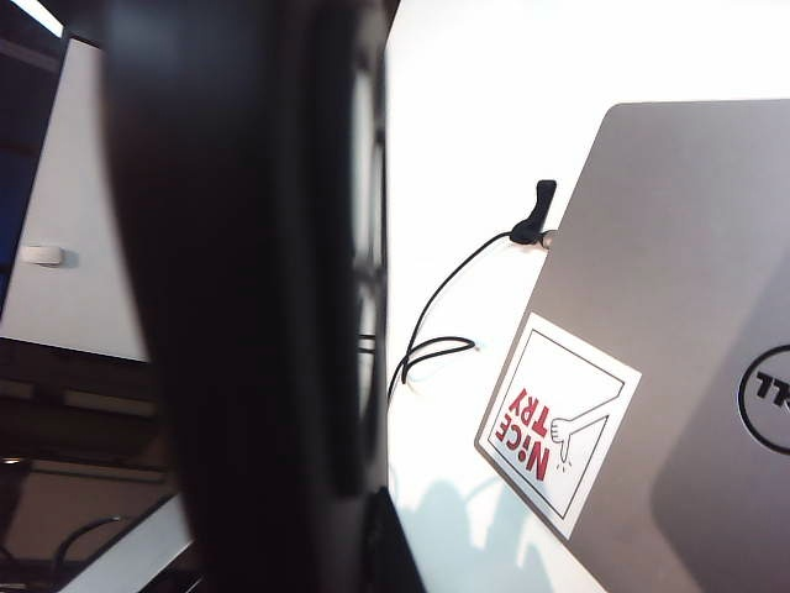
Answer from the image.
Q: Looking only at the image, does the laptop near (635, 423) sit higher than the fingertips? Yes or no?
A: Yes
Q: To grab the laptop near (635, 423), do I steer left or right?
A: Right
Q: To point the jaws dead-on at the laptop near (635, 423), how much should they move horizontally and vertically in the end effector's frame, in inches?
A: 5 inches to the right; 4 inches down
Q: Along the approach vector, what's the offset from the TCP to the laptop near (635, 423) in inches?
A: 5 inches
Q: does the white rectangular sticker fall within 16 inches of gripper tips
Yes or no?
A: Yes
